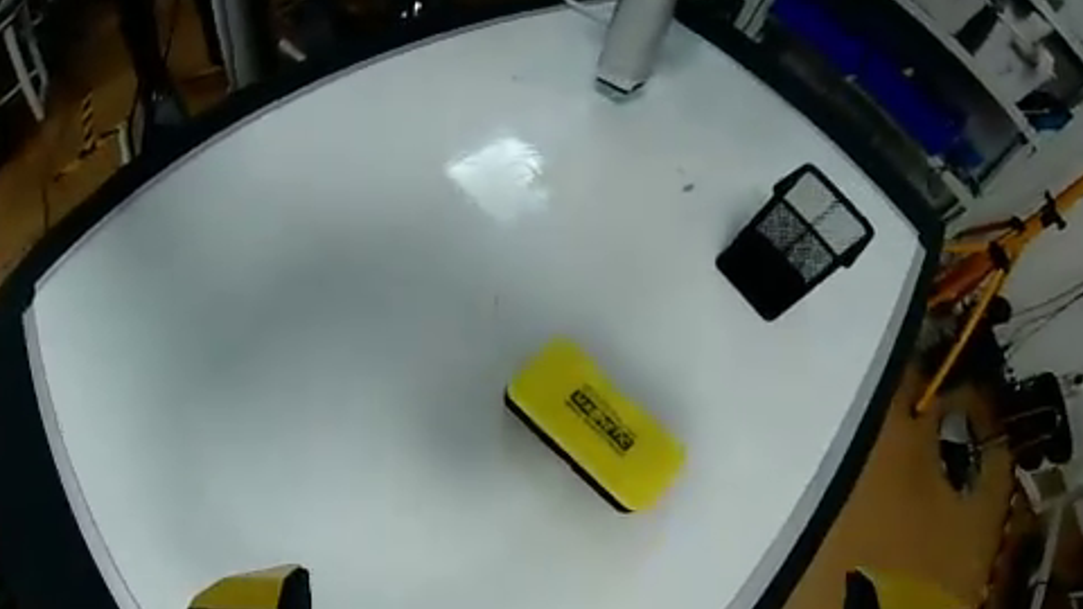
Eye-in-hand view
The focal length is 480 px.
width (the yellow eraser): 2 inches
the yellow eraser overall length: 4 inches
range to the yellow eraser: 11 inches
